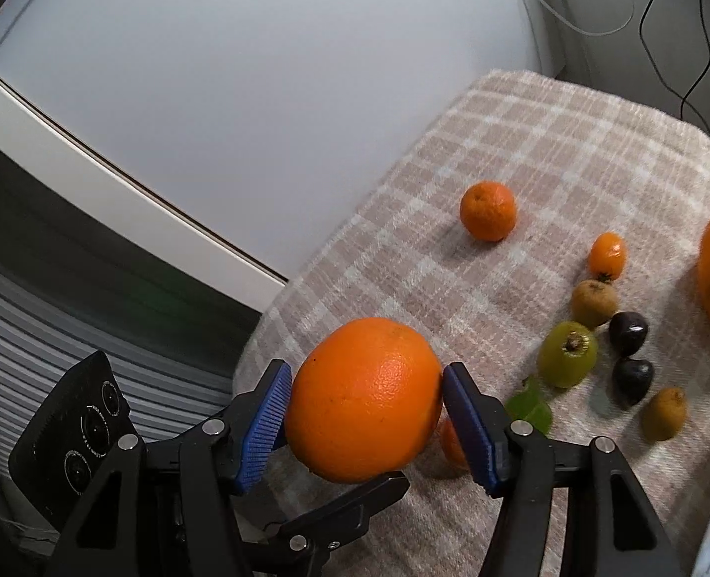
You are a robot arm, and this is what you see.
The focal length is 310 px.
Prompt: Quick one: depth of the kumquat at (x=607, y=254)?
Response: From the viewpoint of this photo, the kumquat at (x=607, y=254) is 126 millimetres away.

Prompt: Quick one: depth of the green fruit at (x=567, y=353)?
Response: From the viewpoint of this photo, the green fruit at (x=567, y=353) is 116 millimetres away.

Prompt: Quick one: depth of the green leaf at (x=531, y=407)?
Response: From the viewpoint of this photo, the green leaf at (x=531, y=407) is 109 millimetres away.

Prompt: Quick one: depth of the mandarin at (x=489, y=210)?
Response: From the viewpoint of this photo, the mandarin at (x=489, y=210) is 172 millimetres away.

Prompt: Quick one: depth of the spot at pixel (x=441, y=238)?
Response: From the viewpoint of this photo, the spot at pixel (x=441, y=238) is 217 millimetres away.

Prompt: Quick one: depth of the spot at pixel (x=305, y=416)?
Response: From the viewpoint of this photo, the spot at pixel (x=305, y=416) is 106 millimetres away.

